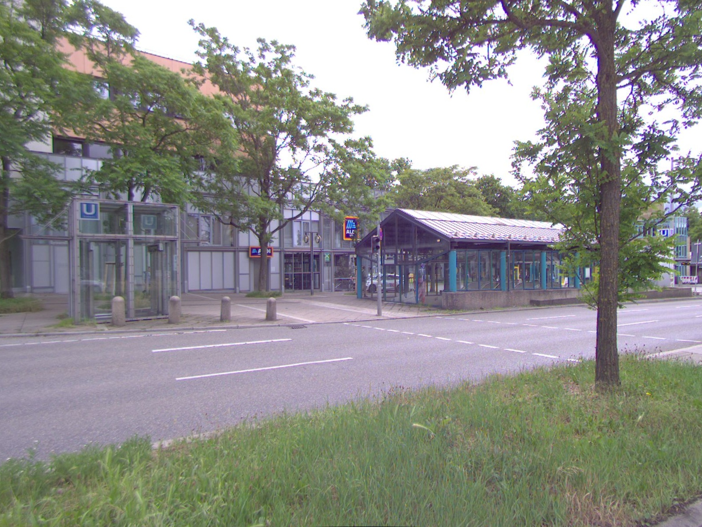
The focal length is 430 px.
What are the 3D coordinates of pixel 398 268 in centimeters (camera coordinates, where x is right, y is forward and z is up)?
(235, 2148, -23)

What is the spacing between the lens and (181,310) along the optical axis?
15.0 meters

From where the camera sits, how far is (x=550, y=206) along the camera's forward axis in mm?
5110

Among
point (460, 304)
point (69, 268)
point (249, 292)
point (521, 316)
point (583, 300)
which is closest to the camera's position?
point (583, 300)

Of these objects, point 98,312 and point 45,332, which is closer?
point 45,332

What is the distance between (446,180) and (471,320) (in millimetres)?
19422

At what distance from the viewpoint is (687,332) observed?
392 inches

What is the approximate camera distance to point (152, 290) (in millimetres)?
14895

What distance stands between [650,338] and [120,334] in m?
12.5

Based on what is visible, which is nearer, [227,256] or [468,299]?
[468,299]

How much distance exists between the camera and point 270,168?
950 inches

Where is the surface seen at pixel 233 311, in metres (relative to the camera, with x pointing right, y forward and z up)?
(-4.13, 15.44, -1.62)

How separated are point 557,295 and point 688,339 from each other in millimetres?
13636

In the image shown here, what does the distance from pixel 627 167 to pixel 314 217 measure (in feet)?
96.8

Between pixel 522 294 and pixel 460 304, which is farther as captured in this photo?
pixel 522 294

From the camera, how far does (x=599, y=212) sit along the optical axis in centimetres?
420

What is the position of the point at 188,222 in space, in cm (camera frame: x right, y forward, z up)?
(-1048, 2841, 255)

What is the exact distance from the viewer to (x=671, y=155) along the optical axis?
476cm

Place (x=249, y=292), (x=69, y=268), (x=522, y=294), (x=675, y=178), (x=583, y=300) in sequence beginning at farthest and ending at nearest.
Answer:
(x=249, y=292), (x=522, y=294), (x=69, y=268), (x=675, y=178), (x=583, y=300)

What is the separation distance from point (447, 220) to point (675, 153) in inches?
648

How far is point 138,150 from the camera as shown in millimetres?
15450

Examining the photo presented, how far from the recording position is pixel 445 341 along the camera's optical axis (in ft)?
30.1

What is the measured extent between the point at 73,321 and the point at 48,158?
1079cm
